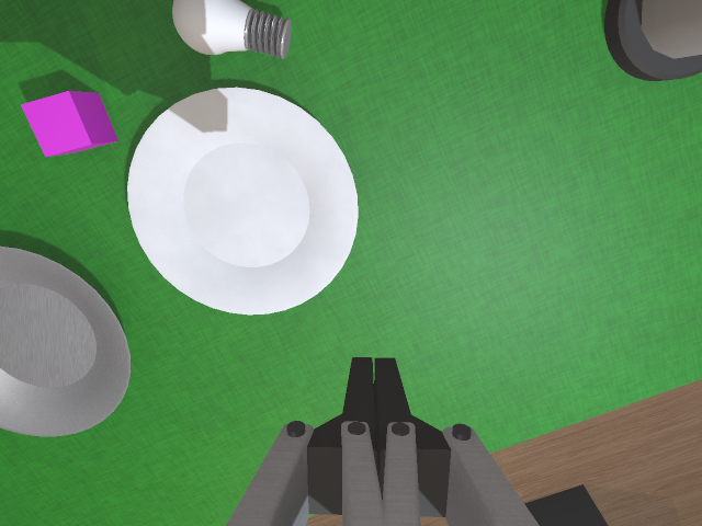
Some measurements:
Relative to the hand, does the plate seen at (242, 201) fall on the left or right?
Left for the plate seen at (242, 201).
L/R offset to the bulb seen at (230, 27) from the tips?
Approximately 8.9 centimeters to the left.
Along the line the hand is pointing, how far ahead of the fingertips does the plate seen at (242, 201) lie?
Roughly 21.0 centimeters ahead of the tips.
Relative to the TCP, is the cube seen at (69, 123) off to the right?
No
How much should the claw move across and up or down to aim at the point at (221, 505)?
15.2 centimeters to the left and 29.2 centimeters down should do it.
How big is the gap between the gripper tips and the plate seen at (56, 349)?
The gap is 36.9 centimeters.
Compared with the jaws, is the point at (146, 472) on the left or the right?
That's left.
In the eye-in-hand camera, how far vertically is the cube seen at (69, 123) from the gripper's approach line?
Around 9.4 centimeters up, I think.
